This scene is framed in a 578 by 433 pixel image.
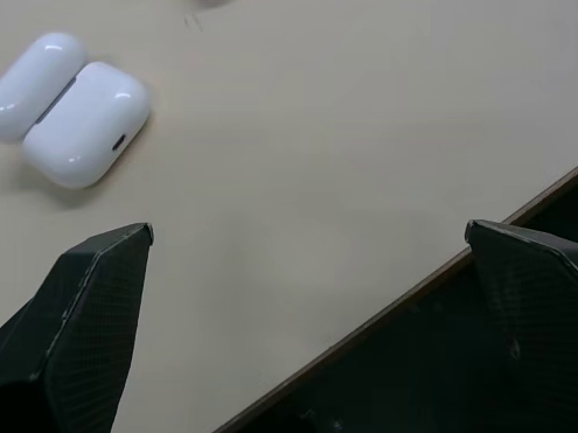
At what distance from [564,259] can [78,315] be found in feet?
0.238

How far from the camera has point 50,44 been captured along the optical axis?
16.4 cm

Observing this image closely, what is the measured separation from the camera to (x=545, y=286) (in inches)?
2.99

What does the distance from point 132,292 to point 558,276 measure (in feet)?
0.235

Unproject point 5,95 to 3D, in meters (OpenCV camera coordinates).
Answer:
(-0.103, -0.044, 0.158)

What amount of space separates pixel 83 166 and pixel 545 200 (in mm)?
155

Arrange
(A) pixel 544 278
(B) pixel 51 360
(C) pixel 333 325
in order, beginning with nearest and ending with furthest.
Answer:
(B) pixel 51 360 → (A) pixel 544 278 → (C) pixel 333 325

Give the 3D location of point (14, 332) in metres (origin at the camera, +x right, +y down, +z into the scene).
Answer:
(-0.037, 0.016, 0.059)

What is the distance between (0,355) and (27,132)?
13.6 cm

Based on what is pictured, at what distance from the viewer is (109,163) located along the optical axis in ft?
0.569

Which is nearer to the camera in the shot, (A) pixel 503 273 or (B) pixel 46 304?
(B) pixel 46 304

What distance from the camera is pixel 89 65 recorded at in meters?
0.172

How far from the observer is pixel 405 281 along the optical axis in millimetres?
137

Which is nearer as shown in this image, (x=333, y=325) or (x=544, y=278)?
(x=544, y=278)

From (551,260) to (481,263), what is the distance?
2.2 centimetres

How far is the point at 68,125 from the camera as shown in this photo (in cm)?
16.4

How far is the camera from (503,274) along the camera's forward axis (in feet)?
0.292

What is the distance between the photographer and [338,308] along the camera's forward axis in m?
0.139

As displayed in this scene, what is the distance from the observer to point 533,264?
8.0 centimetres

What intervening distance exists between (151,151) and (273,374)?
0.102 metres

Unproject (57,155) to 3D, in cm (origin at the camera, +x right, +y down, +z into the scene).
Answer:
(-8.4, -2.2, 16.2)

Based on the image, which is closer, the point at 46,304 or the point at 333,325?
the point at 46,304

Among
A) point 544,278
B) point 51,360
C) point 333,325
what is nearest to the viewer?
point 51,360
